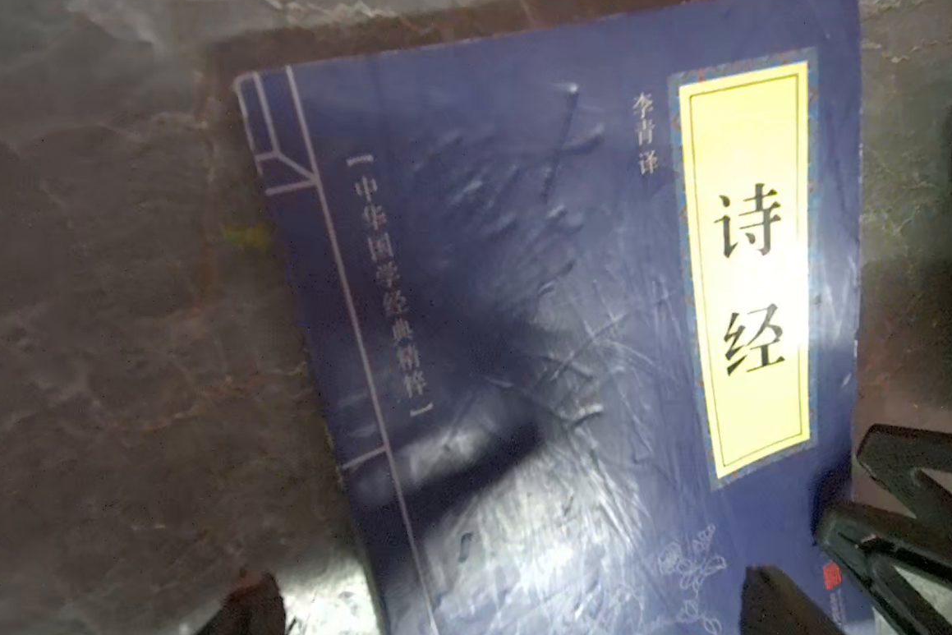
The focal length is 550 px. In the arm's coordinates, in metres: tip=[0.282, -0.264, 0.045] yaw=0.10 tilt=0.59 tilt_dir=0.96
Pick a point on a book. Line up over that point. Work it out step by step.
Book: at (567, 210)
Spot straight below the gripper: (470, 536)
Offset right in the image: about 0.021 m
Offset up in the image: about 0.064 m
Image right, in the arm's axes = (cos(yaw), sin(yaw)) = (cos(0.10), sin(0.10)) = (0.995, 0.100)
Image up, in the arm's axes = (-sin(yaw), cos(yaw)) = (-0.100, 0.995)
Move = offset right * image right + offset up * image up = 0.021 * (0.995, 0.100) + 0.064 * (-0.100, 0.995) = (0.014, 0.066) m
Target = tip + move = (0.282, -0.264) + (0.014, 0.066) = (0.296, -0.198) m
Length of the move = sqrt(0.014^2 + 0.066^2) = 0.067 m
Already lined up (within 0.02 m)? 0.067 >= 0.02, so no
